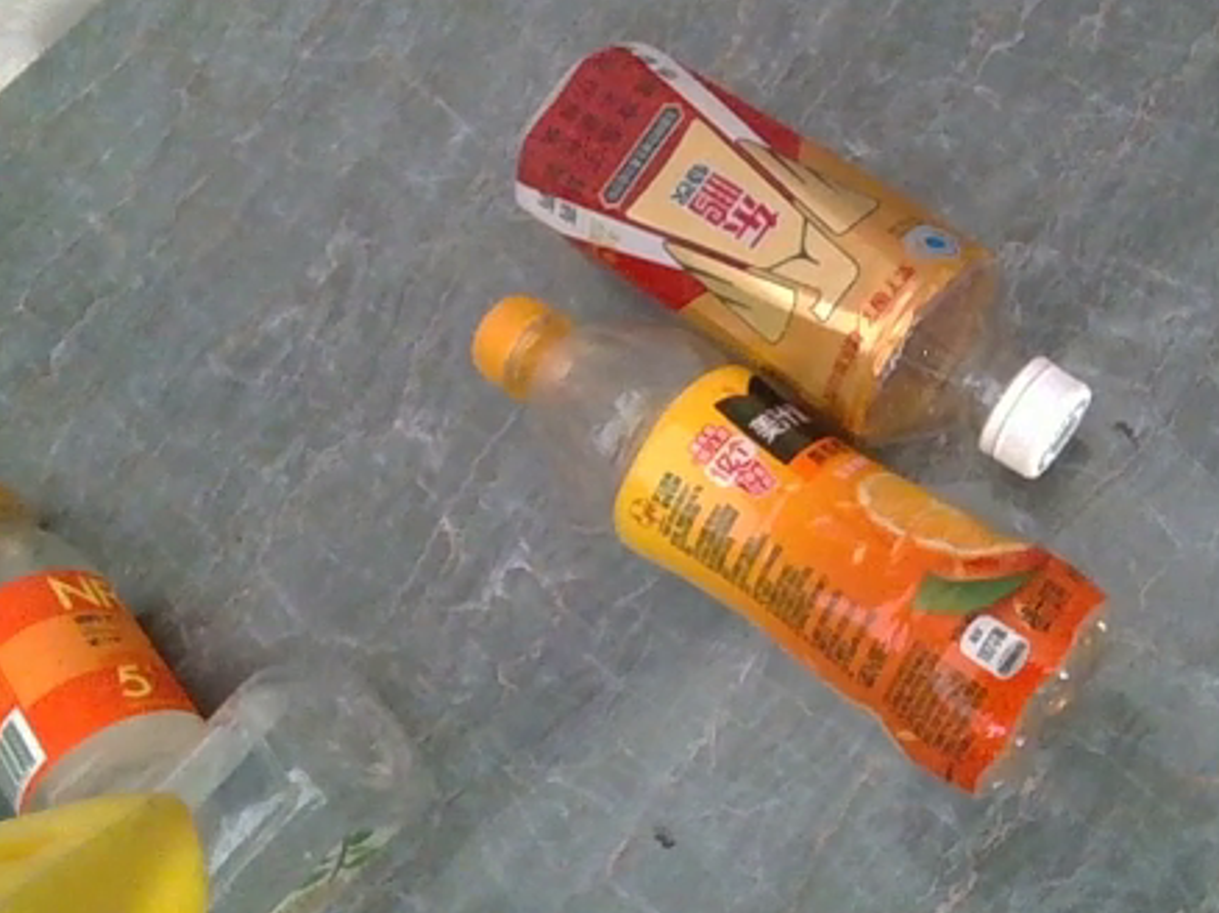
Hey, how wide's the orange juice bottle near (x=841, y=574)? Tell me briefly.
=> I'd estimate 2.2 inches.
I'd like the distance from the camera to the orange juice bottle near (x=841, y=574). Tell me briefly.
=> Its depth is about 10.8 inches.
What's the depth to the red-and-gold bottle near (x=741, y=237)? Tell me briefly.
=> I'd say 11.9 inches.
